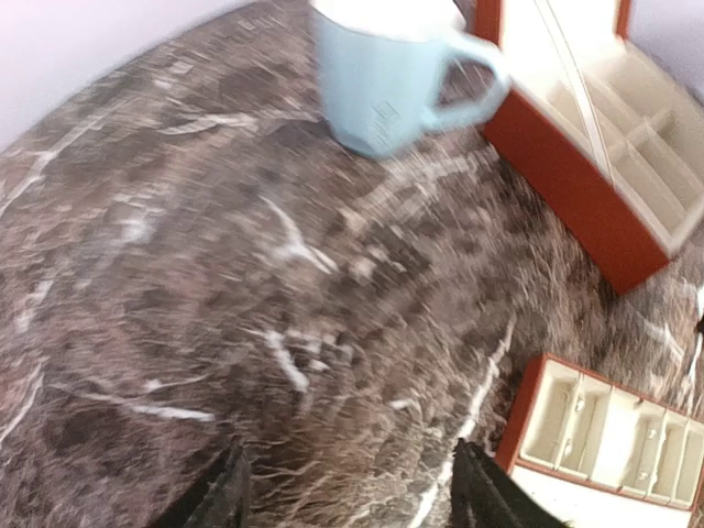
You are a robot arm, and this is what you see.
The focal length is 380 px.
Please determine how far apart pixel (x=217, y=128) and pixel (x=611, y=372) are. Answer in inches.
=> 13.4 inches
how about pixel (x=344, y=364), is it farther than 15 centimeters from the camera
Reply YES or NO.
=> YES
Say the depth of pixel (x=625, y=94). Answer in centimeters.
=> 30.6 centimeters
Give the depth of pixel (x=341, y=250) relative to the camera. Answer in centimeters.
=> 23.3 centimeters
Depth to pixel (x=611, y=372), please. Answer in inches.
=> 7.7 inches
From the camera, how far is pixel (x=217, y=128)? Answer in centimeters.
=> 28.1 centimeters
